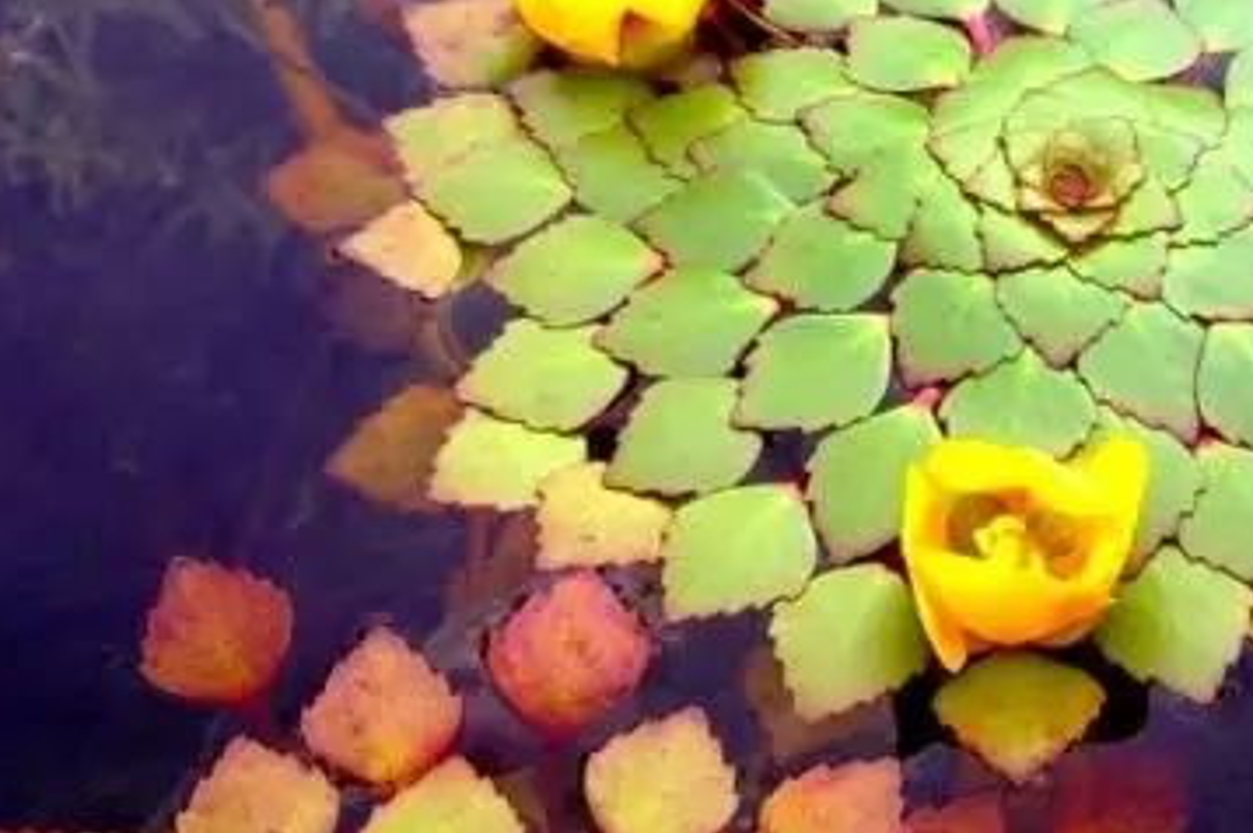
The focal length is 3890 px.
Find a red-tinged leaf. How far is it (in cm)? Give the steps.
Location: (568, 656)
Endpoints: (512, 705), (621, 607)
Apparent size = √((621 − 512)² + (705 − 607)²) = 147 px
Real size ≈ 1.6 cm
Depth = focal length × real size ÷ apparent size = 3890 × 1.6 ÷ 147 = 42.3 cm
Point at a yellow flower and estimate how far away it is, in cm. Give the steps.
Location: (1016, 540)
Endpoints: (915, 593), (1146, 474)
Apparent size = √((1146 − 915)² + (593 − 474)²) = 260 px
Real size ≈ 2.7 cm
Depth = focal length × real size ÷ apparent size = 3890 × 2.7 ÷ 260 = 40.4 cm
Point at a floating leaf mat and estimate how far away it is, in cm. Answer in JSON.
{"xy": [1083, 239], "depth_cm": 45.0}
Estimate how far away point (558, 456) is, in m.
0.43
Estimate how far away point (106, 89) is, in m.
0.48
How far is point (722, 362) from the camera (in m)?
0.44
